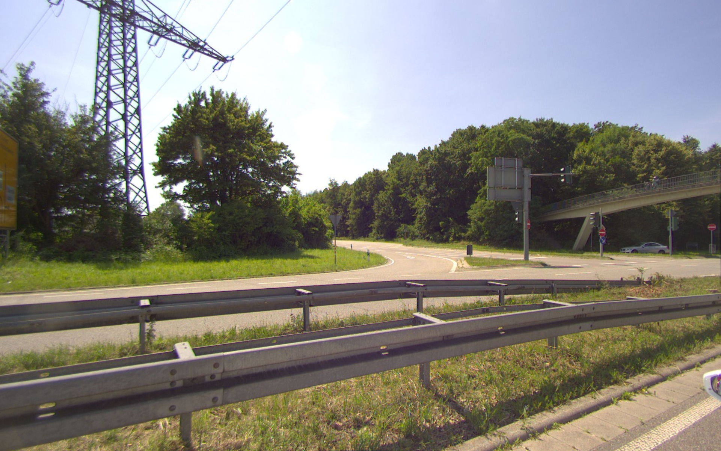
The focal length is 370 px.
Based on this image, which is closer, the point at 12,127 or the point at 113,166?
the point at 12,127

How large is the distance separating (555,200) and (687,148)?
56.5ft

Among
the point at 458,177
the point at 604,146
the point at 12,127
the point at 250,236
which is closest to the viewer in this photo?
the point at 12,127

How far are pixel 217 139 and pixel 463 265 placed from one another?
19359mm

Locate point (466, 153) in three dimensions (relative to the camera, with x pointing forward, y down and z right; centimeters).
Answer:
(6449, -1258, 1807)

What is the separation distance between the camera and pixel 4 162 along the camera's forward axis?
13771mm

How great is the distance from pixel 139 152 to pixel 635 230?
187 ft

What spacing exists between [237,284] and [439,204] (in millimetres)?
56922

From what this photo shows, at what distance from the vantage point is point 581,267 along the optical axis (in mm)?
18056

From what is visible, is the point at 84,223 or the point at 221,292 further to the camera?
the point at 84,223

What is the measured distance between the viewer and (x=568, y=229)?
5510cm

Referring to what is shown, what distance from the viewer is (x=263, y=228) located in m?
23.8

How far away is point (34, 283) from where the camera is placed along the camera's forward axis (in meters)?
11.7

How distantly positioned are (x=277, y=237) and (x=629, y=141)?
55.2m

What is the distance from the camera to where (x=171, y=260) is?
1831 centimetres

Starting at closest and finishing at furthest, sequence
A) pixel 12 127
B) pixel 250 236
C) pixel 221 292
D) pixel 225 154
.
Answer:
pixel 221 292
pixel 12 127
pixel 225 154
pixel 250 236

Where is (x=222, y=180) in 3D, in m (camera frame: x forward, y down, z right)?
(24.09, -3.00, -9.20)

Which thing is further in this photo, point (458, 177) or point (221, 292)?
point (458, 177)

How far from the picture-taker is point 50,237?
2050cm

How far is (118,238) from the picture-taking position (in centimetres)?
2005

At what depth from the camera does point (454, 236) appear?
6287 cm

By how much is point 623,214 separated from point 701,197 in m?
17.8

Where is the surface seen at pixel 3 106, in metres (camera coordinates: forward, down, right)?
(18.49, -5.85, -17.99)
